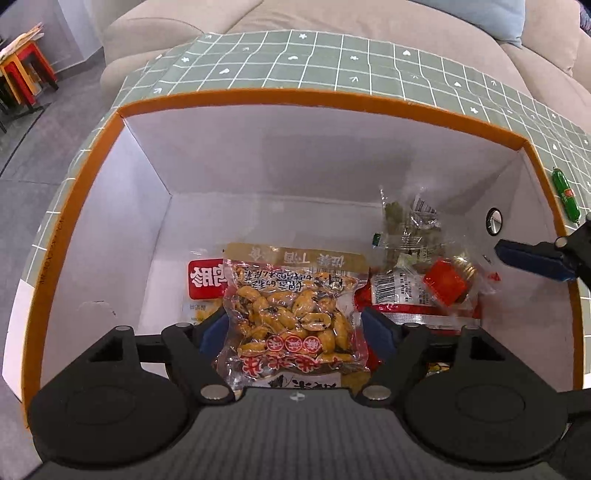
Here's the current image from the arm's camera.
Query: Where along the depth axis is the orange-rimmed box seen at column 317, row 96, counting from the camera? Answer in a sentence.
Result: The depth at the orange-rimmed box seen at column 317, row 96 is 0.141m.
Query: Where along the depth axis is point column 102, row 360, counting from the camera? Answer in a sentence.
Result: The depth at point column 102, row 360 is 0.069m.
Query: Where along the depth axis is the green grid-patterned cloth seen at column 332, row 59, counting from the camera? Answer in a sentence.
Result: The depth at the green grid-patterned cloth seen at column 332, row 59 is 0.347m.
Query: Where along the depth axis is point column 245, row 133, counting from the camera? Answer in a sentence.
Result: The depth at point column 245, row 133 is 0.169m.
Query: Where along the depth axis is the beige sofa seen at column 369, row 22, counting from the camera? Answer in a sentence.
Result: The depth at the beige sofa seen at column 369, row 22 is 0.408m.
